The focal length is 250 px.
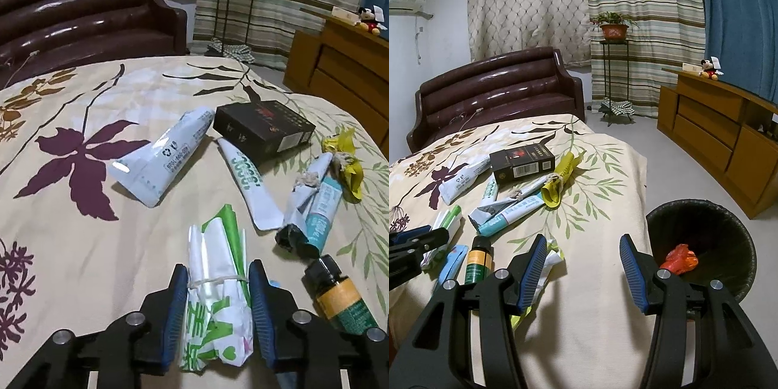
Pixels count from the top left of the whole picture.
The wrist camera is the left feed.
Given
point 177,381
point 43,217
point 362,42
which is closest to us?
point 177,381

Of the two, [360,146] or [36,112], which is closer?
[360,146]

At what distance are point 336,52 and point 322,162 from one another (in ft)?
4.98

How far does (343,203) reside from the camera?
18.0 cm

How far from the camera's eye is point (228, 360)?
0.09 meters

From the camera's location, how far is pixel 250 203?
0.560 feet

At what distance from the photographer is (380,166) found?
0.696 ft

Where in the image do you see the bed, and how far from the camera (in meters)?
(51, 245), 0.146 meters

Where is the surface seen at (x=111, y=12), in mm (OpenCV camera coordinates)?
(-732, -1530, 1597)

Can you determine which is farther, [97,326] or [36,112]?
[36,112]

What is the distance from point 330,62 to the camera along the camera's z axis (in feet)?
4.15

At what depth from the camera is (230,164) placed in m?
0.20

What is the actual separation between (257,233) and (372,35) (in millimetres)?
1400

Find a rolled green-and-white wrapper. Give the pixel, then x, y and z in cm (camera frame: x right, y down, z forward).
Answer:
(218, 302), at (1.0, 4.7, 10.1)

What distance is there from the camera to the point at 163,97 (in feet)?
0.91

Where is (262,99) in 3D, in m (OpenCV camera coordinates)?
(0.085, -0.125, 0.299)

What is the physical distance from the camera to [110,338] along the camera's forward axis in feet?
0.22

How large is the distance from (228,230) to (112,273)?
73 millimetres

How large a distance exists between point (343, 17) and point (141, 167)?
1761 millimetres
